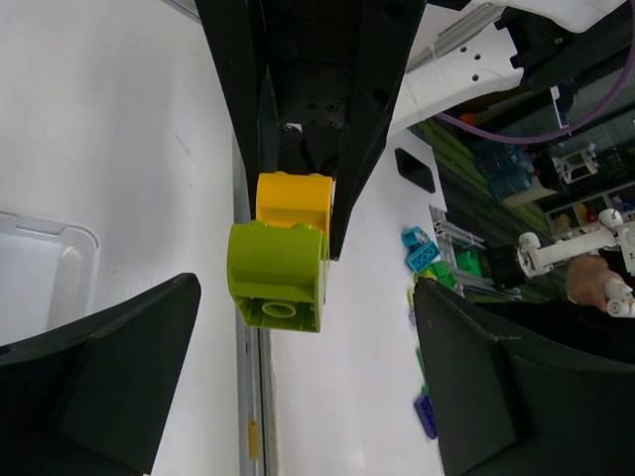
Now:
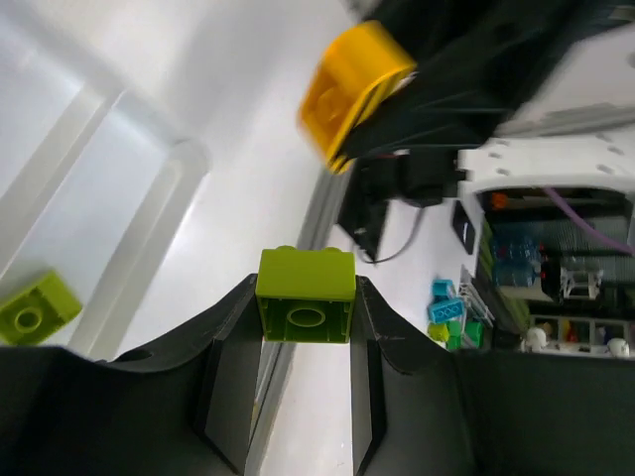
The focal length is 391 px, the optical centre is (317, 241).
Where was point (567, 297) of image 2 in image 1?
[570, 182]
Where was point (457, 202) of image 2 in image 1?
[398, 150]
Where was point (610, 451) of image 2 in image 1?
on the gripper
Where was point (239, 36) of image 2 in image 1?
[92, 103]
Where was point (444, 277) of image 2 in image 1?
[412, 225]
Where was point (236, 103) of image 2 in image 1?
[115, 165]
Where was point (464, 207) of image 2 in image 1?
[408, 151]
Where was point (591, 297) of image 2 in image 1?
[593, 172]
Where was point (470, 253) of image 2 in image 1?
[433, 191]
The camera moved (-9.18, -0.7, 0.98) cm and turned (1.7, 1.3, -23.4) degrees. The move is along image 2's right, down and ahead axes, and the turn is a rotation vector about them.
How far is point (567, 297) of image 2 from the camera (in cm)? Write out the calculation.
Same point in image 1: (570, 182)
Lens distortion: small
With the camera's turn undone = (570, 182) rotated by (-1.7, -1.3, 23.4) degrees = (558, 296)
Shift in x = 558 − 567 = -9 px, too small to triangulate
Depth ≈ 441.2 cm
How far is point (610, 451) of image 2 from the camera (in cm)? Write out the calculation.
Same point in image 1: it moves with the camera, so can't triangulate
Depth ≈ 2.9 cm
